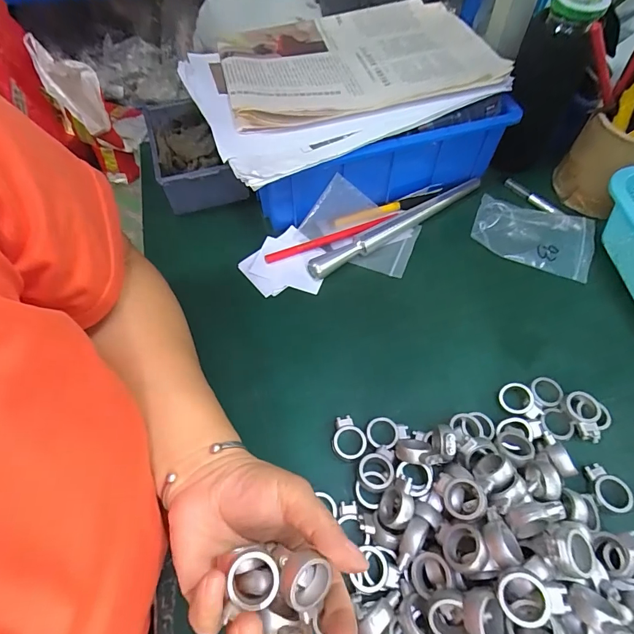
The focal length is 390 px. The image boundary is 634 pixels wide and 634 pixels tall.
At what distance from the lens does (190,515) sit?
0.225 metres

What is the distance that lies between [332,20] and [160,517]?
0.561 m

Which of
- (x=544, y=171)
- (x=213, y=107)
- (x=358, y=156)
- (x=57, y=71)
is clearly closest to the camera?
(x=358, y=156)

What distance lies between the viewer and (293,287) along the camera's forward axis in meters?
0.395

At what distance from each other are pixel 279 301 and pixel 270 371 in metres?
0.083

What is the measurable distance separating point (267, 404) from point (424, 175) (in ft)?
0.990

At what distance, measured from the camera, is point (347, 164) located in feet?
1.247

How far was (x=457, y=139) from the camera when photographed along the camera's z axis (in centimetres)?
40.0

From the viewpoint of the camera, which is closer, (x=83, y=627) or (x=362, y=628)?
(x=83, y=627)

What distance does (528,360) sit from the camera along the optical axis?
0.346 meters

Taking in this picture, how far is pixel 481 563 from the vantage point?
226 mm

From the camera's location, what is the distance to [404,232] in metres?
0.424

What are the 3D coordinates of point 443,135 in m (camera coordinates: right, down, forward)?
(0.127, -0.182, 0.391)

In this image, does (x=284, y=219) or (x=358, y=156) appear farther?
(x=284, y=219)

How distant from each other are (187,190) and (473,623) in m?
0.432

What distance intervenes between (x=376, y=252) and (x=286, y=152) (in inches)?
5.33

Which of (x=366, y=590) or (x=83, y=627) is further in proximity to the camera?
(x=366, y=590)

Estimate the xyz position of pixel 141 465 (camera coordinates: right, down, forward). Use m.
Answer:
(-0.102, 0.086, 0.227)

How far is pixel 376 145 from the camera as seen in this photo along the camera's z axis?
376 millimetres

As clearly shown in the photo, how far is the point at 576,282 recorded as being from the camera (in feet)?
1.283

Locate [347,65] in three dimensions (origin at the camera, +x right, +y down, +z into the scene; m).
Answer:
(0.034, -0.279, 0.433)

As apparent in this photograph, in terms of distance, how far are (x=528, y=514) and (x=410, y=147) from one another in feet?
1.082

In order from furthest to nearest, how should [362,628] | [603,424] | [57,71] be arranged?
[57,71] → [603,424] → [362,628]
